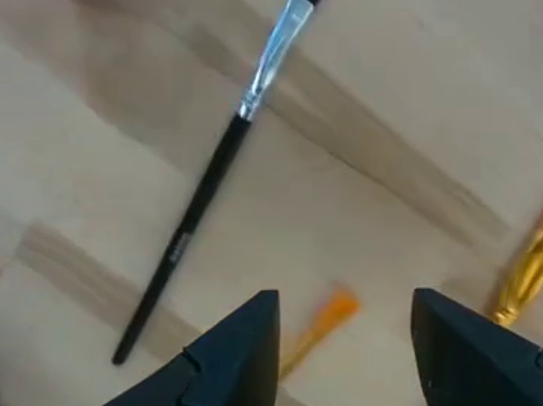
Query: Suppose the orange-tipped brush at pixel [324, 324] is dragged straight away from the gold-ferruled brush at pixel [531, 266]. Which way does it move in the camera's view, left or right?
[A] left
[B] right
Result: [A]
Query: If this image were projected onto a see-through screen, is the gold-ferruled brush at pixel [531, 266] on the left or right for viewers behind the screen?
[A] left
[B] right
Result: [A]
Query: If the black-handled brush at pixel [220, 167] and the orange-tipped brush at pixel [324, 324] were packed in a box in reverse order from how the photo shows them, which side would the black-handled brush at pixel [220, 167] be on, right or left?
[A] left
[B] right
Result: [B]
